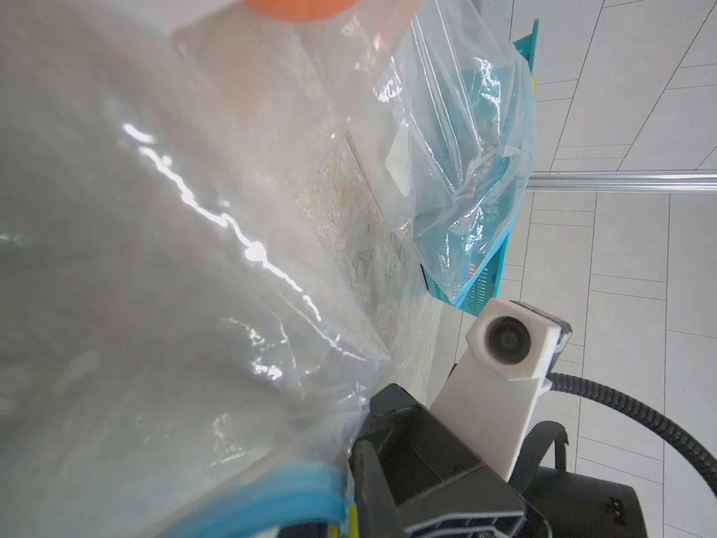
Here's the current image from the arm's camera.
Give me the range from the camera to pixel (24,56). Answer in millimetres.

Estimated at 60mm.

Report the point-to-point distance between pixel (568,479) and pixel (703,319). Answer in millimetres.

Best guess: 657mm.

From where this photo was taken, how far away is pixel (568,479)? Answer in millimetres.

197mm or so.

